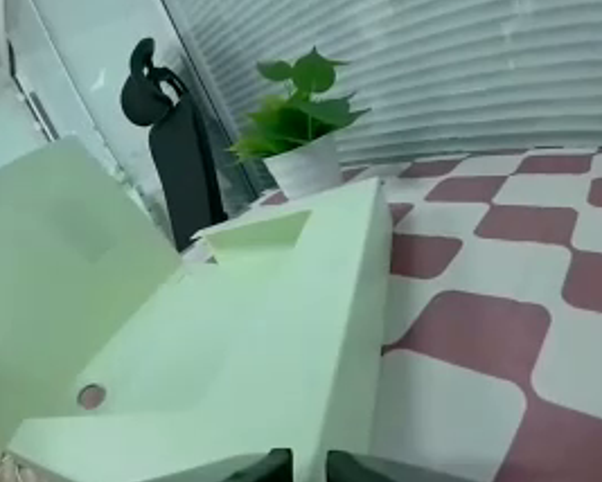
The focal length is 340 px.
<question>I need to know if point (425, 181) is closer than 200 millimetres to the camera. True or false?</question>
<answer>False</answer>
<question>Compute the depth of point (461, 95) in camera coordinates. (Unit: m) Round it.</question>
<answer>About 0.46 metres</answer>
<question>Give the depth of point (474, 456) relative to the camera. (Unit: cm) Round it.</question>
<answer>About 13 centimetres</answer>
